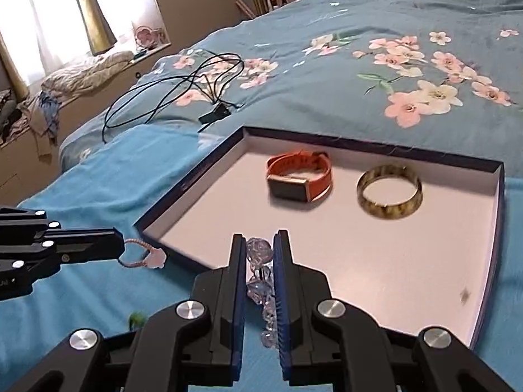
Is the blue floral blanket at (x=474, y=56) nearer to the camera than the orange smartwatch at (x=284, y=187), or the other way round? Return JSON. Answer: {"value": "orange smartwatch"}
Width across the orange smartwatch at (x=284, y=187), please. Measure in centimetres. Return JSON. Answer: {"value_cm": 6.2}
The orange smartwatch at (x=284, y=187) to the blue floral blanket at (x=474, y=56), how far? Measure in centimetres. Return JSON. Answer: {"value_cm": 67.5}
